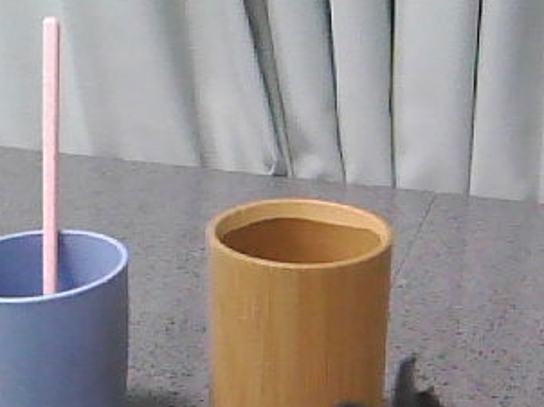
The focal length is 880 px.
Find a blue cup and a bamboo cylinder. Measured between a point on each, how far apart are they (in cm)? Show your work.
Blue cup: at (45, 355), depth ≈ 38.3 cm
Bamboo cylinder: at (314, 292), depth ≈ 35.2 cm
Gap in the image plane ≈ 12.1 cm
Depth gap = 38.3 − 35.2 = 3.1 cm
Total distance = √(gap in the image plane² + depth gap²) = √(12.1² + 3.1²) = 12.5 cm
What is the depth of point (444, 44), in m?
0.773
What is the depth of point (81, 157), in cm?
88.5
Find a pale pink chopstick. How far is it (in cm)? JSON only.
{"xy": [49, 130], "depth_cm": 41.5}
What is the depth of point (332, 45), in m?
0.803
